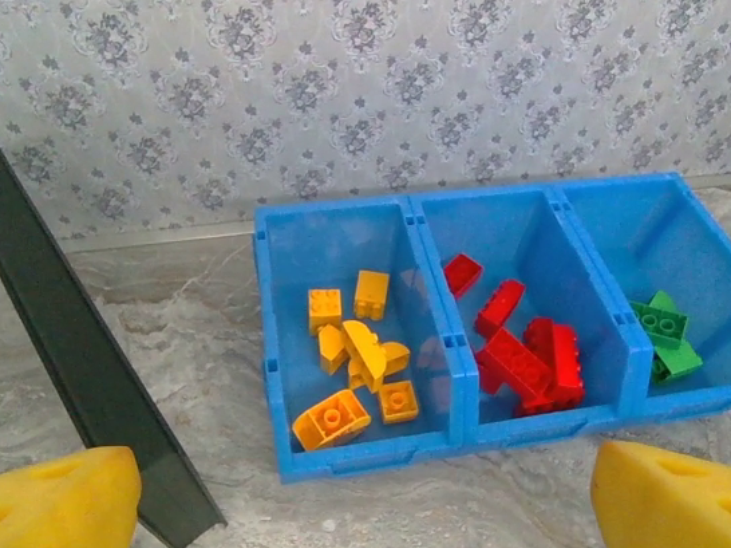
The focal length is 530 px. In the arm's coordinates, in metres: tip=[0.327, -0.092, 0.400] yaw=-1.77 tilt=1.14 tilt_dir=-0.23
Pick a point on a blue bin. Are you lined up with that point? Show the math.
Blue bin: pixel (363, 454)
Where the gripper would land if lowered vertically: below the picture
Gap right in the picture ~ 0.020 m
Gap up in the picture ~ 0.130 m
Picture right, in the arm's axes = (cos(yaw), sin(yaw)) = (cos(-1.77), sin(-1.77)) = (-0.198, -0.980)
Picture up, in the arm's axes = (-sin(yaw), cos(yaw)) = (0.980, -0.198)
Move = gap right * picture right + gap up * picture up = 0.020 * (-0.198, -0.980) + 0.130 * (0.980, -0.198) = (0.123, -0.045) m
Target = tip + move = (0.327, -0.092) + (0.123, -0.045) = (0.450, -0.137) m
Distance to move = sqrt(0.123**2 + (-0.045)**2) = 0.131 m
Lined up (within 0.02 m)? 0.131 >= 0.02, so no
